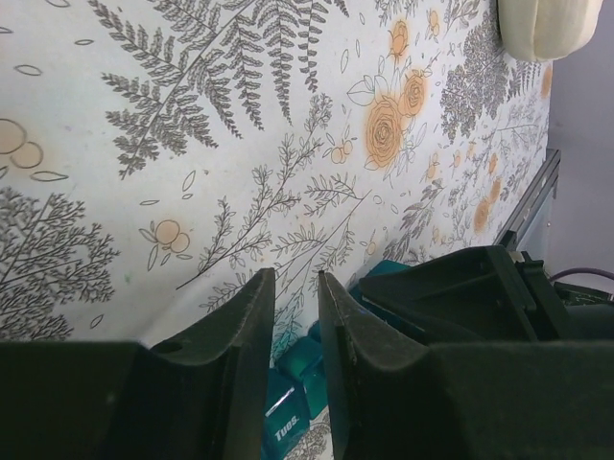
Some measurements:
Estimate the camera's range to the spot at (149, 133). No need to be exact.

134 mm

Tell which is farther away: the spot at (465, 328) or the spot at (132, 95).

the spot at (465, 328)

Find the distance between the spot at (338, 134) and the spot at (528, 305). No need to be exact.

129 mm

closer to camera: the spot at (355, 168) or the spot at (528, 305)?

the spot at (528, 305)

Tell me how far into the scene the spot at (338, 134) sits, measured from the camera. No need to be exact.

207 mm

